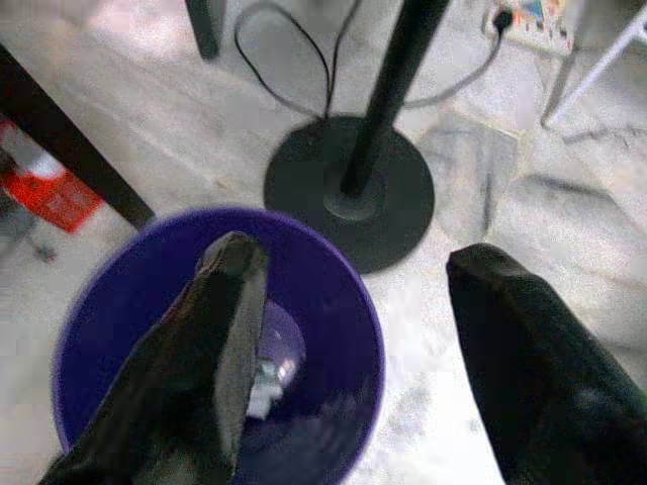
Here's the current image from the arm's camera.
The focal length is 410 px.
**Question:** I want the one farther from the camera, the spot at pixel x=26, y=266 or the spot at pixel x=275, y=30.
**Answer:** The spot at pixel x=275, y=30

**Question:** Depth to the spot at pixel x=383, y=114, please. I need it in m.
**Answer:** 0.482 metres

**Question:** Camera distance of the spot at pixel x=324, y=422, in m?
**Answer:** 0.441 metres

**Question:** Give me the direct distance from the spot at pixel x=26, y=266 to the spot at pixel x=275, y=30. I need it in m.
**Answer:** 0.596 metres

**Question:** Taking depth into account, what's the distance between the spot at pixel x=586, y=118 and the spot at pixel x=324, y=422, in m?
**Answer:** 0.767 metres

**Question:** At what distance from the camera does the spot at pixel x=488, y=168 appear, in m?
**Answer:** 0.760 metres

